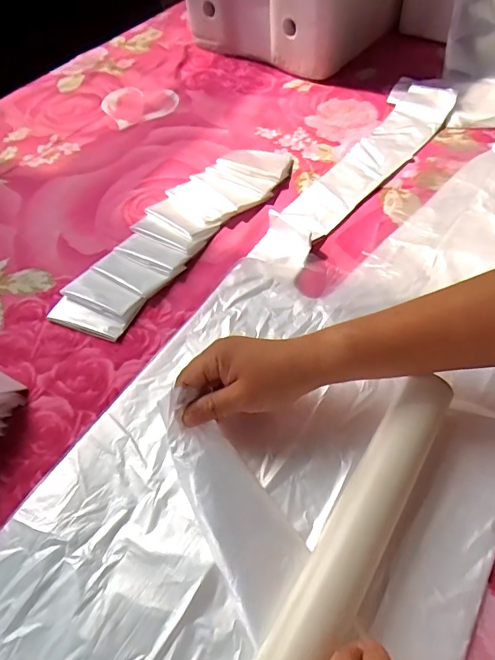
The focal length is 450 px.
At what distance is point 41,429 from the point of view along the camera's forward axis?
15.08 inches

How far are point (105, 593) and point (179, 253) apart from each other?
1.053 feet

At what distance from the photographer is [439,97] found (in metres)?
0.61

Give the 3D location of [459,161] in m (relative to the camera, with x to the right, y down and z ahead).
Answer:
(0.262, -0.208, 0.558)

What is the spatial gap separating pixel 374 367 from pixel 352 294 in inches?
5.08

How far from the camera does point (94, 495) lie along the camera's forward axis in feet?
1.14

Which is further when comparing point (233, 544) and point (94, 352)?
point (94, 352)

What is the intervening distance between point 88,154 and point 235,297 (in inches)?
12.91

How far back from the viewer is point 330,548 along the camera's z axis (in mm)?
303

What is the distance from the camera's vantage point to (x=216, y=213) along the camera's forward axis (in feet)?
1.68

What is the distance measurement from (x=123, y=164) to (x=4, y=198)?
0.16m

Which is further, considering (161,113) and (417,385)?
(161,113)

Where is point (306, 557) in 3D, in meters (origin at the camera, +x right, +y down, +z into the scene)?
(0.041, 0.157, 0.312)

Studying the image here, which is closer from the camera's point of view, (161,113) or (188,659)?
(188,659)

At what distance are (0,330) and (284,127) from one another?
44.7cm

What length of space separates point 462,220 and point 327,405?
0.26 metres

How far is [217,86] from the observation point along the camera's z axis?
27.64 inches

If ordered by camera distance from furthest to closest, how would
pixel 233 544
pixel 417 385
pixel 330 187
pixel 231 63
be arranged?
pixel 231 63, pixel 330 187, pixel 417 385, pixel 233 544

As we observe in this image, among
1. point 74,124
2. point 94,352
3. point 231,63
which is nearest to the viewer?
point 94,352

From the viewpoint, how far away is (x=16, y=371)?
0.42 metres

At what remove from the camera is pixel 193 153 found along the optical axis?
599mm

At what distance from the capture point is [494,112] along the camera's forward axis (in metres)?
0.60

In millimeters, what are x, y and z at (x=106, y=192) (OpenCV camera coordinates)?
(-178, -174, 570)
